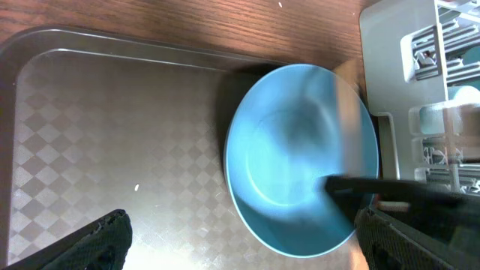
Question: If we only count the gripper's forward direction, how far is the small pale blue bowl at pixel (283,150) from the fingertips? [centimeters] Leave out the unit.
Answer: 19.0

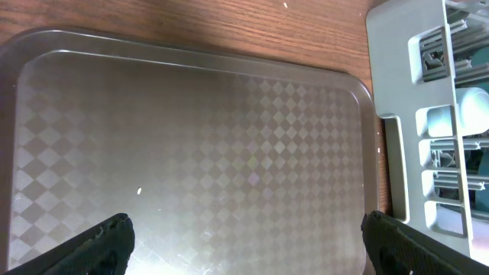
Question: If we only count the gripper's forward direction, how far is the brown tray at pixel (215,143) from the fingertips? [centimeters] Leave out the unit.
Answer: 16.3

